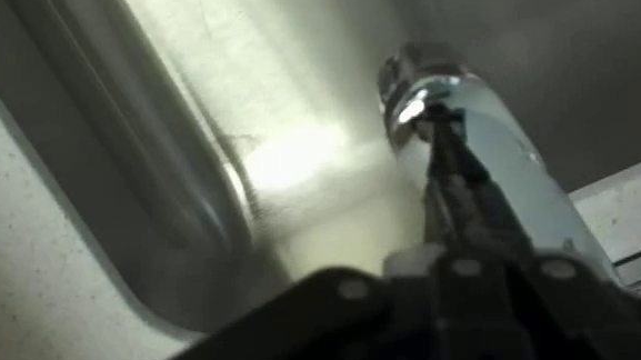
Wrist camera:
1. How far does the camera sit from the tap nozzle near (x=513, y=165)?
About 196 mm
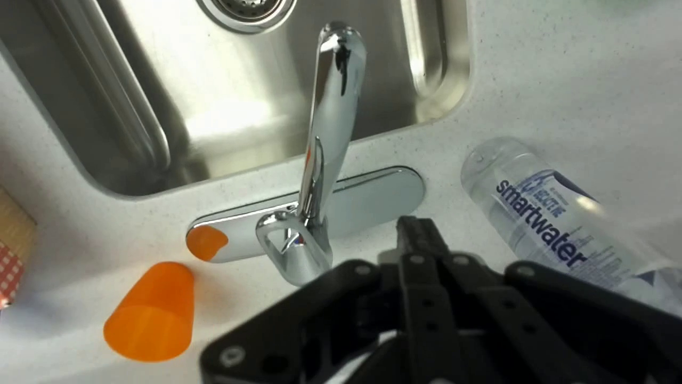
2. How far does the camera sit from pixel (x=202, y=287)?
About 451 mm
